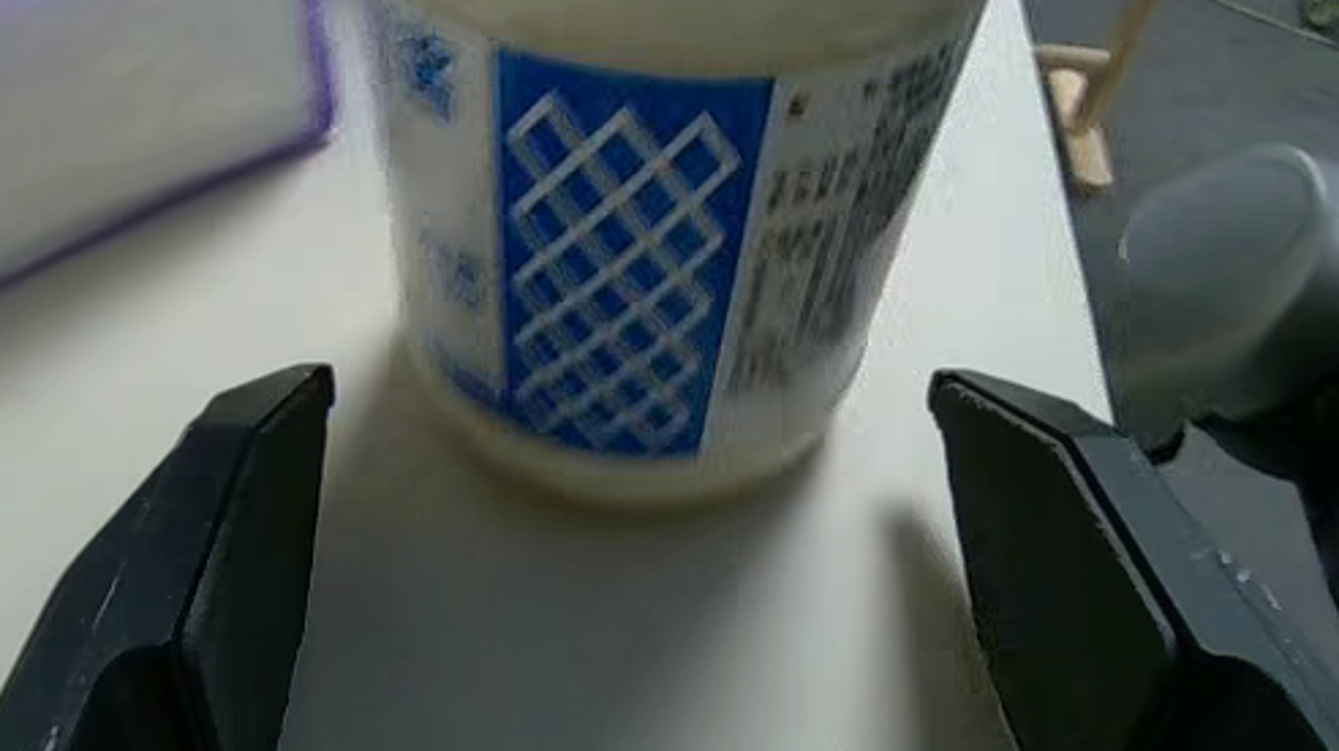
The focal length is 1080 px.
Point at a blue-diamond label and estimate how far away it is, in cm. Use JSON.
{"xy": [646, 262], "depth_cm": 8.9}
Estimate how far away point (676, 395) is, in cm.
10.0
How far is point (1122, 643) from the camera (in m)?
0.074
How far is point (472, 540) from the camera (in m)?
0.115
